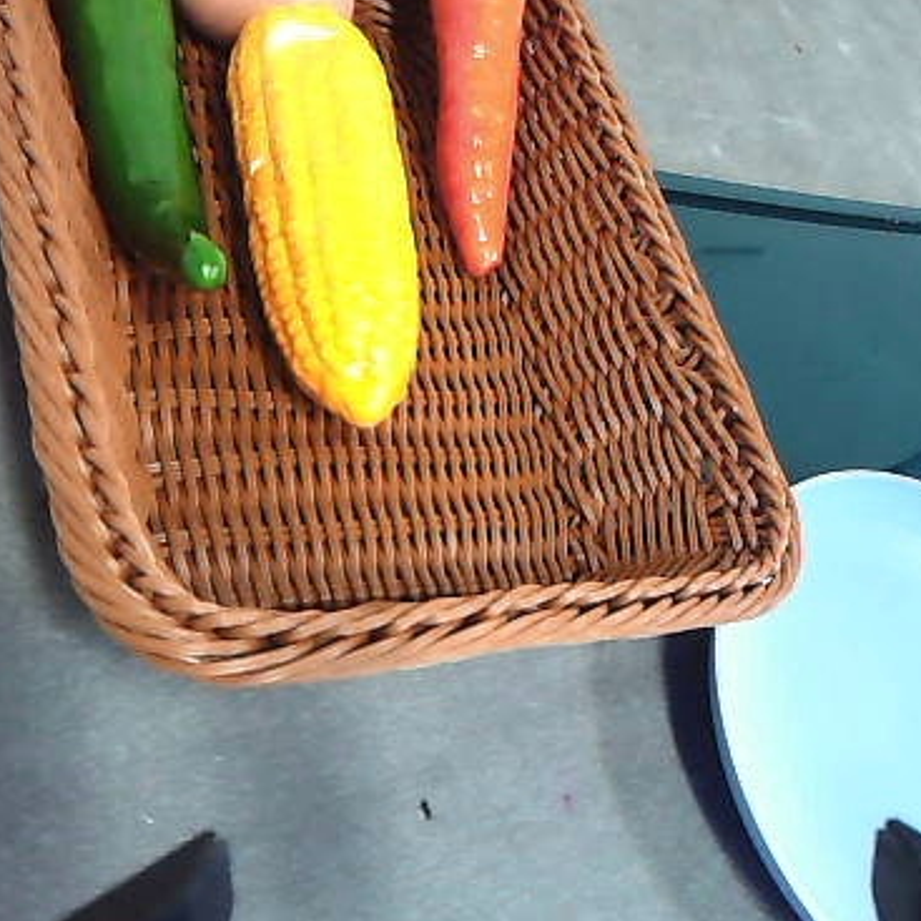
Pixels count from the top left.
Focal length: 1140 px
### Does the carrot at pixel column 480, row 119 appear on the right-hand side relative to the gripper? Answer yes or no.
No.

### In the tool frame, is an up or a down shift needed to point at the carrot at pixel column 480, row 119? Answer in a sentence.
To aim directly at the carrot at pixel column 480, row 119, the end effector must shift, in its own frame, up.

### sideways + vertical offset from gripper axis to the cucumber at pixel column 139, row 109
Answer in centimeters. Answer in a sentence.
The alignment correction needed for the cucumber at pixel column 139, row 109 in gripper coordinates is 11.5 cm left and 8.3 cm up.

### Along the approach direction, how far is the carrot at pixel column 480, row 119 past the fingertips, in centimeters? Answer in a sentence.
Depth-wise, along the approach, the carrot at pixel column 480, row 119 lies in front of the fingers by 29.7 cm.

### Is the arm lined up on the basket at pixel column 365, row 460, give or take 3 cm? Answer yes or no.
No.

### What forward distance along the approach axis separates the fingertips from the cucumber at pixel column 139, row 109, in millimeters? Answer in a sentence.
The approach depth from the fingertips to the cucumber at pixel column 139, row 109 is about 234 mm.

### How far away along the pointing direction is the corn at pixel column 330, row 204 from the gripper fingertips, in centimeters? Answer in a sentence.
To be level with the corn at pixel column 330, row 204, the gripper must still advance 21.7 cm.

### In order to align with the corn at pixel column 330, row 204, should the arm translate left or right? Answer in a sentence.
Horizontally, the corn at pixel column 330, row 204 is offset from the gripper to the left.

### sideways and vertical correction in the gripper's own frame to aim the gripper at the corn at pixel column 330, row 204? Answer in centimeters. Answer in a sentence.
The alignment correction needed for the corn at pixel column 330, row 204 in the gripper's own frame is 6.2 cm left and 5.9 cm up.

